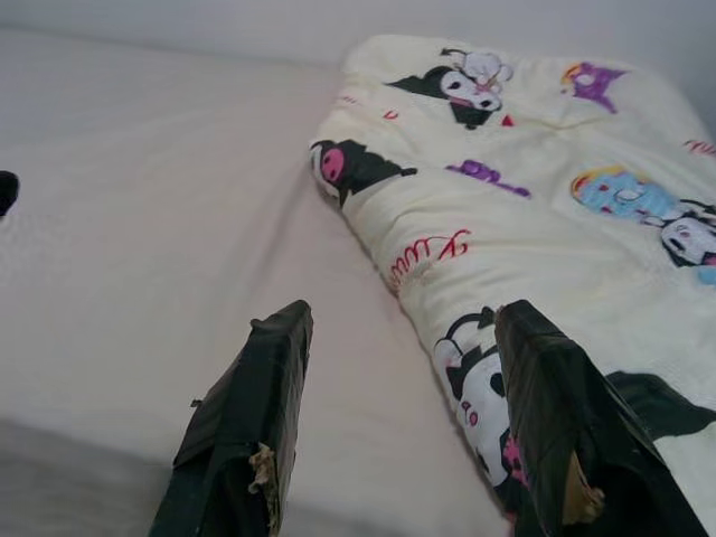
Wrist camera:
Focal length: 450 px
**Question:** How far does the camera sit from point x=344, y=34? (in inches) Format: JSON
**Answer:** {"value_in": 37.4}

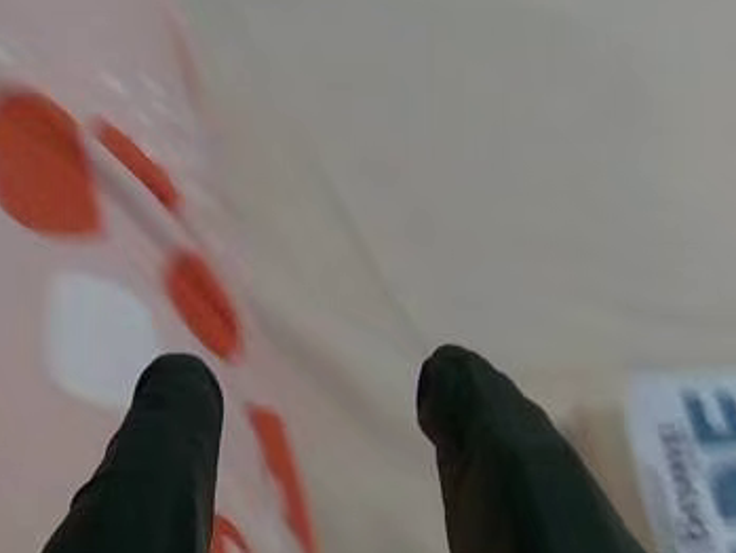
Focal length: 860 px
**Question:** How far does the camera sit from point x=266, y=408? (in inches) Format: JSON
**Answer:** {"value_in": 13.5}

